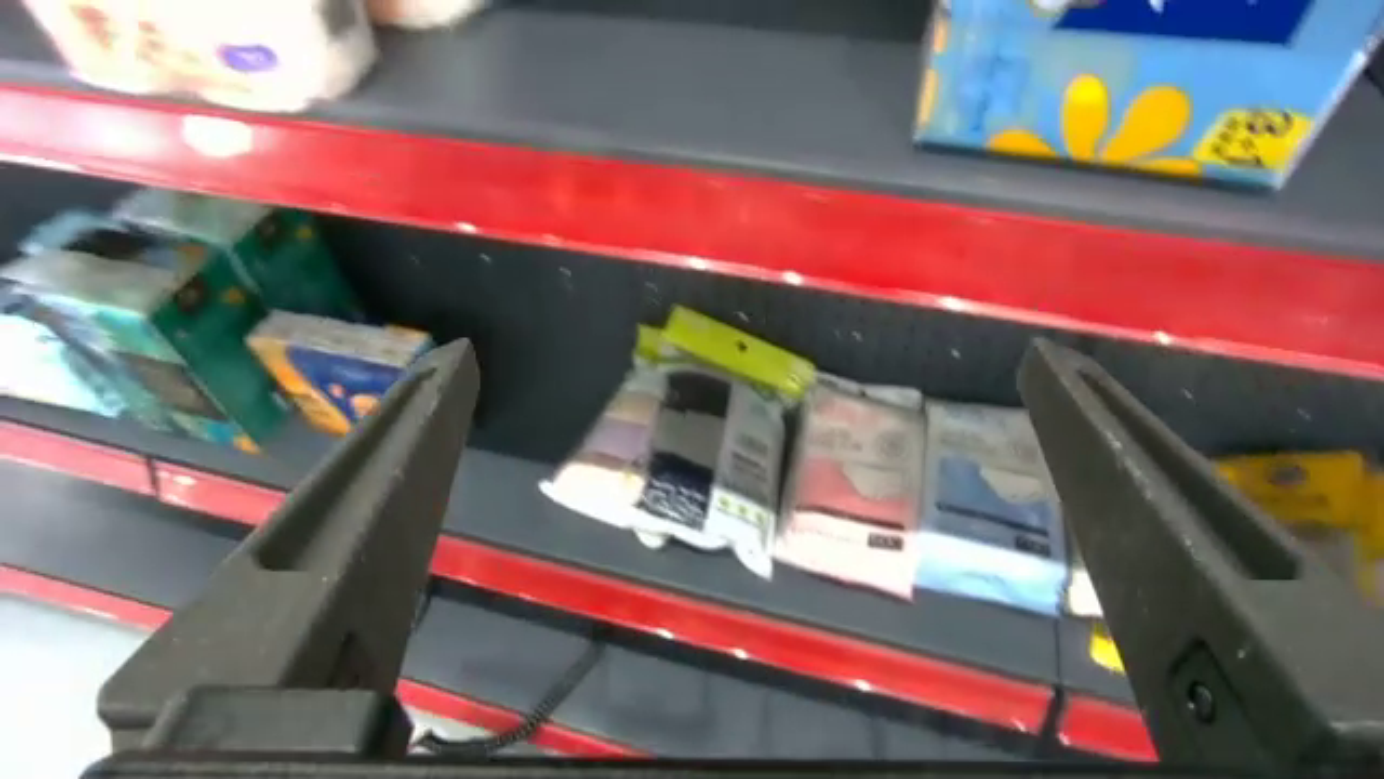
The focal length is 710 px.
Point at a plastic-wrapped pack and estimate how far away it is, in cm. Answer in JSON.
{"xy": [853, 494], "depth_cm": 70.3}
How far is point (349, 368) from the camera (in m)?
0.640
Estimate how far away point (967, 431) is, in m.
0.791
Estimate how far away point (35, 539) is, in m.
1.046
